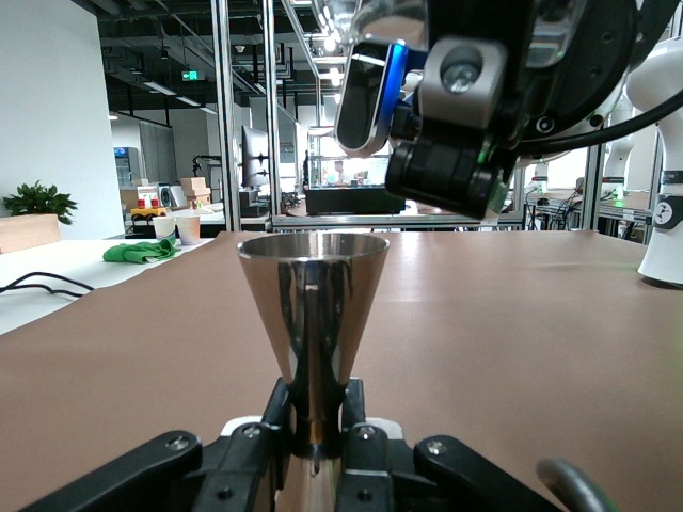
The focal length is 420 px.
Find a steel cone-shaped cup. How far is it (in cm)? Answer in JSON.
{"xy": [314, 282], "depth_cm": 11.2}
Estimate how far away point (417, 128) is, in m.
0.210
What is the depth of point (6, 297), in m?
0.712
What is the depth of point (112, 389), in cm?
37.6
